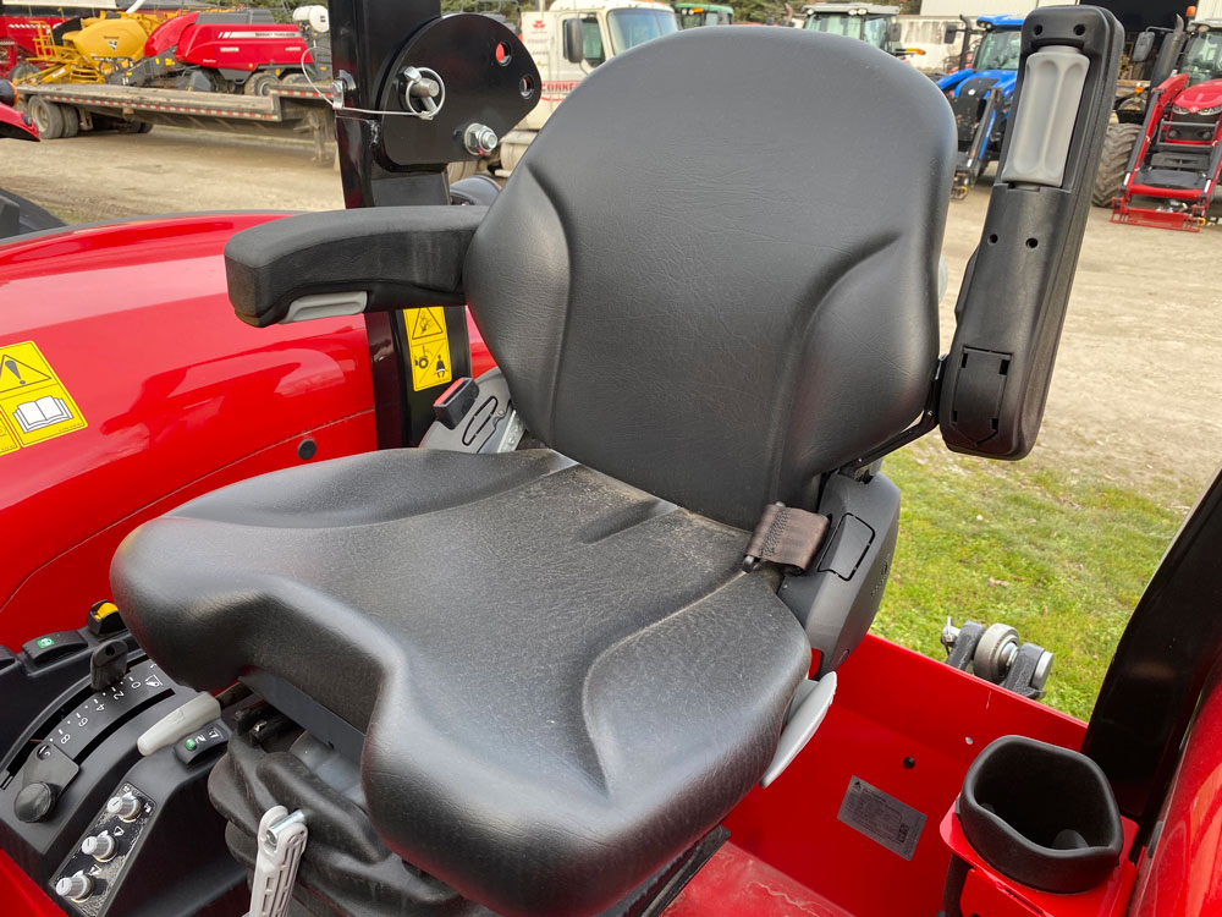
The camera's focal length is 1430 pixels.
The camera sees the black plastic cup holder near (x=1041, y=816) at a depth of 1.046 meters.
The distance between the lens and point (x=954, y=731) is 1.120 meters.
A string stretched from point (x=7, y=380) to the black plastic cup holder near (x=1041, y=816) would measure 0.826 meters.
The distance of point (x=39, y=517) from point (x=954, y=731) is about 0.714 meters.
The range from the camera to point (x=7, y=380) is 1.059 meters.
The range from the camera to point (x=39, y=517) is 1.050 meters.
